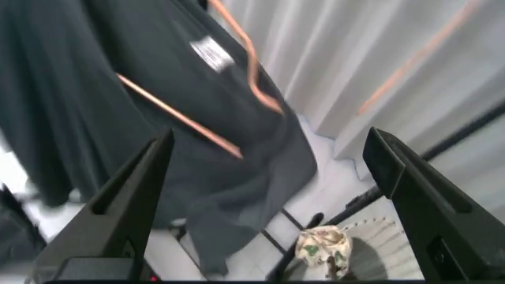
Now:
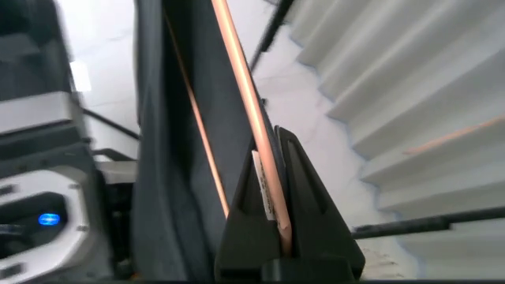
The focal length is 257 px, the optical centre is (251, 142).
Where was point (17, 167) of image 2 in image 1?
out of view
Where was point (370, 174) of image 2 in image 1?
[342, 150]
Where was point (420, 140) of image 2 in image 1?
[372, 103]
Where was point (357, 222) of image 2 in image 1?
[347, 199]
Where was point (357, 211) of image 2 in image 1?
[343, 188]
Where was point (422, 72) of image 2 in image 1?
[349, 42]
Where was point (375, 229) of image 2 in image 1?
[363, 197]
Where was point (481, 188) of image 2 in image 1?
[437, 126]
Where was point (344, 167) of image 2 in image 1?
[316, 152]
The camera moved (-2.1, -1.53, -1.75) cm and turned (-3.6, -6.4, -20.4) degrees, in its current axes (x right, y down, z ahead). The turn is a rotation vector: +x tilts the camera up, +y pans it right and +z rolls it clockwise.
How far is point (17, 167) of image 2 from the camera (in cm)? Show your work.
In image 1: out of view, so can't triangulate
Estimated depth ≈ 35.3 cm
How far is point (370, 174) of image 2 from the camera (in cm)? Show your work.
In image 1: (342, 150)
Lens distortion: small
Without the rotation = (342, 150) rotated by (3.6, 6.4, 20.4) degrees = (369, 172)
Parallax in y = 172 - 174 = -2 px, too small to triangulate
Estimated depth ≈ 133.3 cm
